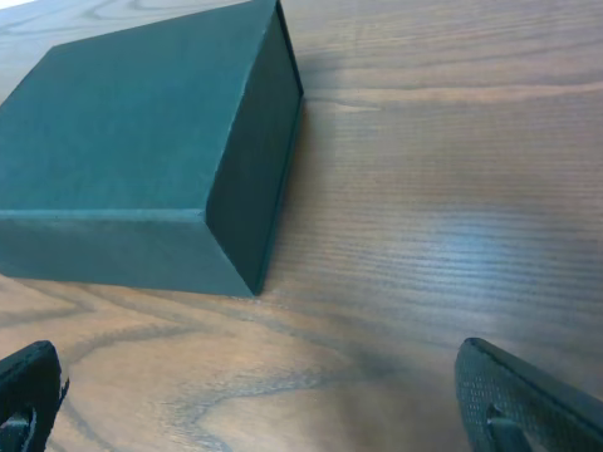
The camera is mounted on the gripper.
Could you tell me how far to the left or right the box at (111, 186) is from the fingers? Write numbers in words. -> Left by seven centimetres.
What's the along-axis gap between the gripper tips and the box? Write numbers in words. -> Twelve centimetres.
